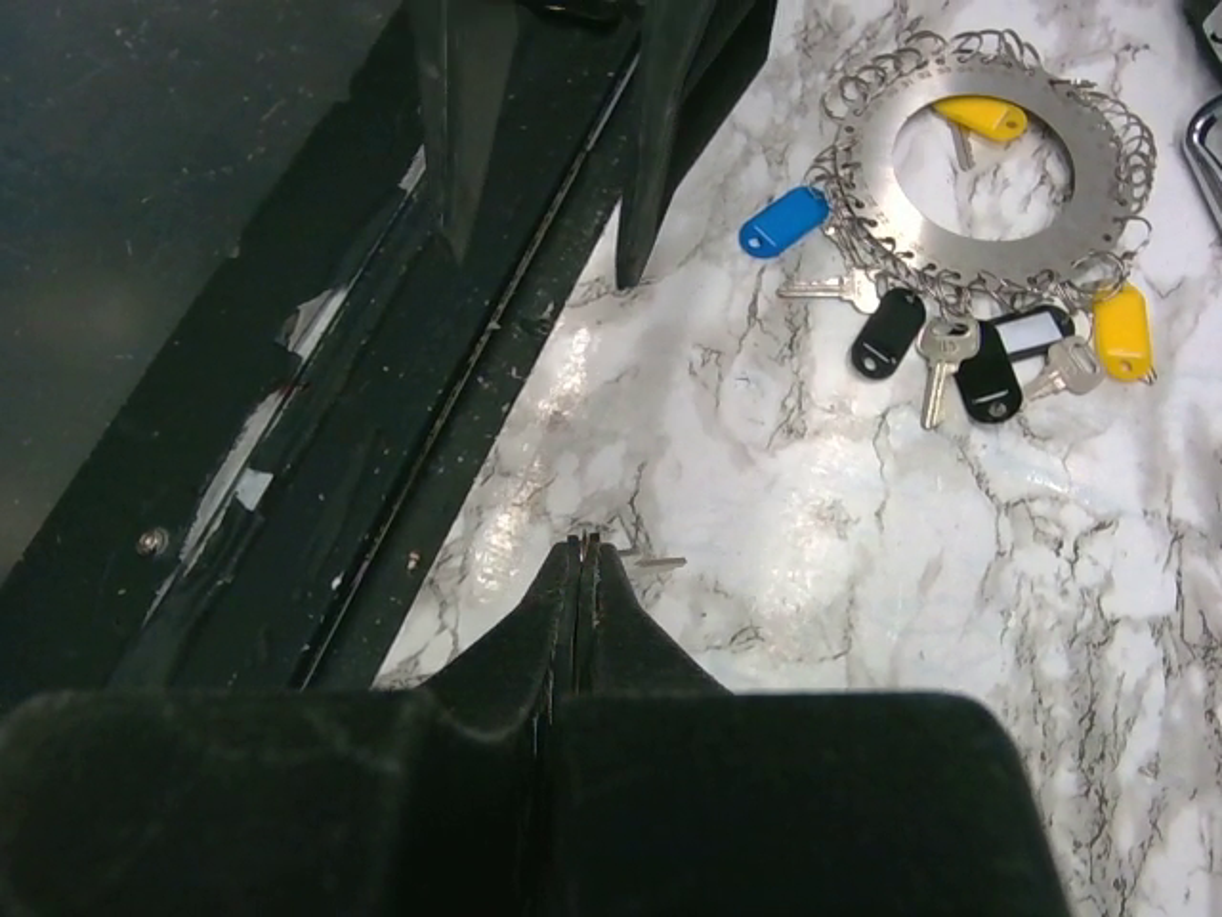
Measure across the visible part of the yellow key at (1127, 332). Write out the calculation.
Actual size ≈ 2.3 cm
Edge pixels: (1094, 337), (1149, 330)
Size in pixels = √((1149 - 1094)² + (337 - 330)²) = 55 px
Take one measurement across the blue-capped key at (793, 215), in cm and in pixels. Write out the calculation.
Actual size ≈ 4.6 cm
Edge pixels: (745, 249), (822, 195)
Size in pixels = √((822 - 745)² + (249 - 195)²) = 94 px
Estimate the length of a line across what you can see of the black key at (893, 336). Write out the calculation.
Actual size ≈ 2.2 cm
Edge pixels: (867, 319), (910, 348)
Size in pixels = √((910 - 867)² + (348 - 319)²) = 52 px
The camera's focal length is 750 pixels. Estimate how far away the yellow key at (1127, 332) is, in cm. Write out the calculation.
Depth = focal length × actual size / size in pixels = 750 × 2.3 / 55 = 31.4 cm
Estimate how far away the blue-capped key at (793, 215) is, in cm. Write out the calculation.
Depth = focal length × actual size / size in pixels = 750 × 4.6 / 94 = 36.7 cm
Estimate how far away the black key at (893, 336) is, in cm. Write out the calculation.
Depth = focal length × actual size / size in pixels = 750 × 2.2 / 52 = 31.7 cm
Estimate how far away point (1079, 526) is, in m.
0.30
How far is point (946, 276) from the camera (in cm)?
33.6
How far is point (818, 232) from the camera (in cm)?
35.0
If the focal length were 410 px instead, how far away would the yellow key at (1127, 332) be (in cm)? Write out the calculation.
Depth = focal length × actual size / size in pixels = 410 × 2.3 / 55 = 17.1 cm
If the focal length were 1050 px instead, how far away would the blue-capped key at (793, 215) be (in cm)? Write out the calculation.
Depth = focal length × actual size / size in pixels = 1050 × 4.6 / 94 = 51.4 cm
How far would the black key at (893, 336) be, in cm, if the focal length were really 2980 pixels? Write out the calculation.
Depth = focal length × actual size / size in pixels = 2980 × 2.2 / 52 = 126.1 cm
